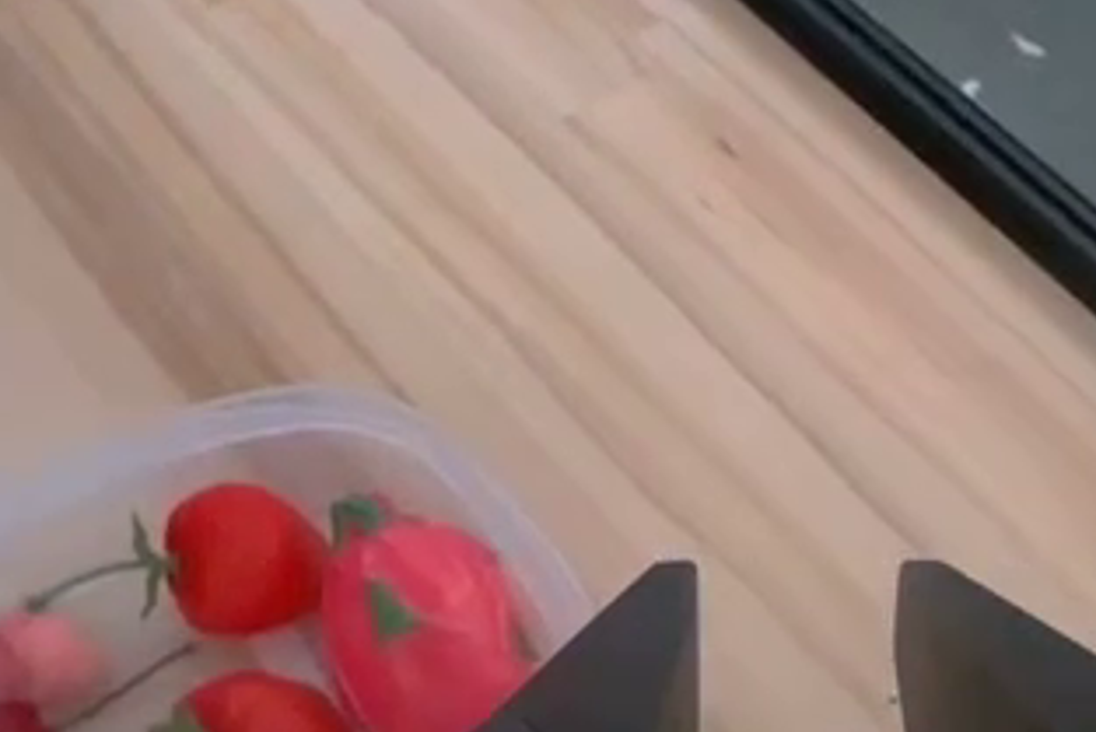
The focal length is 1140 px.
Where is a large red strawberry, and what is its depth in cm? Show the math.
Pixel: (421, 618)
Opposite edges: (326, 648), (513, 598)
Apparent span = √((513 - 326)² + (648 - 598)²) = 194 px
Physical span ≈ 4.5 cm
Distance = focal length · physical span / apparent span = 1140 · 4.5 / 194 = 26.4 cm
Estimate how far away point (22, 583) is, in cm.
29.6
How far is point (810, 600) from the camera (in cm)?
34.5
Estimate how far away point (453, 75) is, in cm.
42.3
